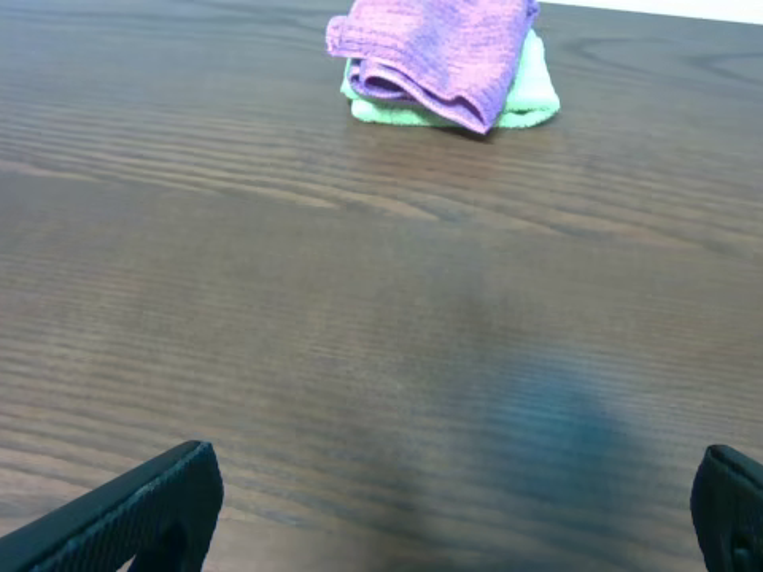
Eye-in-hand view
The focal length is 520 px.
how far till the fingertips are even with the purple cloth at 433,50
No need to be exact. 31 cm.
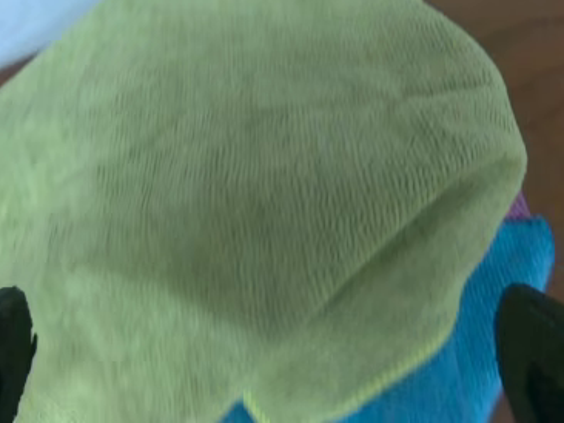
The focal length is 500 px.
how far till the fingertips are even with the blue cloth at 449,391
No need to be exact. 5 cm.
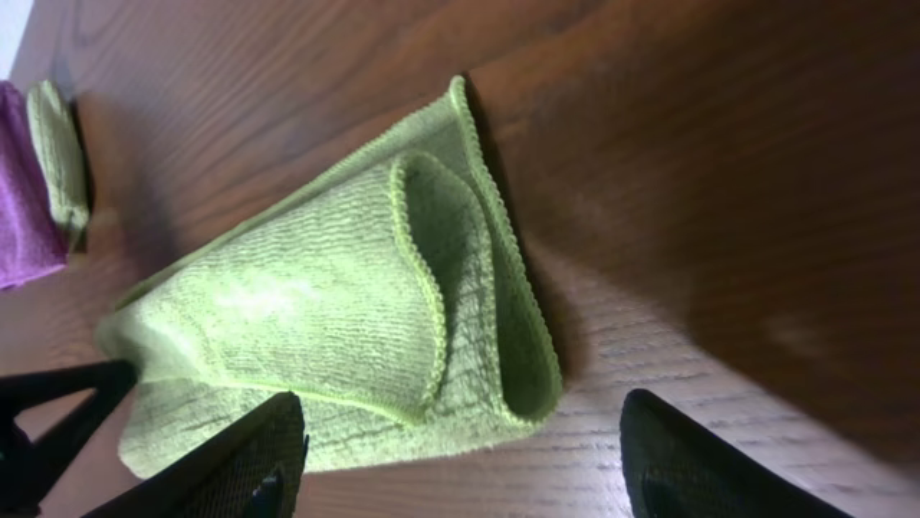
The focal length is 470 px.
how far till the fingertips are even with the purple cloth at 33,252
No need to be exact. 26 cm.
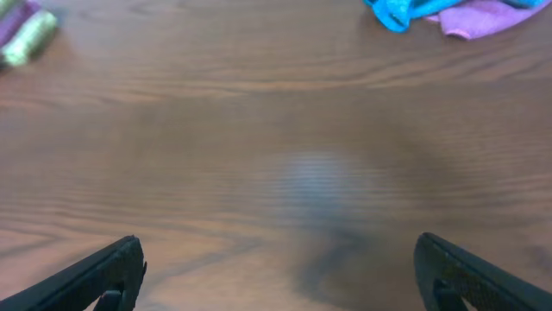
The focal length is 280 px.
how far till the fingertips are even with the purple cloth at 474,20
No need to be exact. 29 cm.
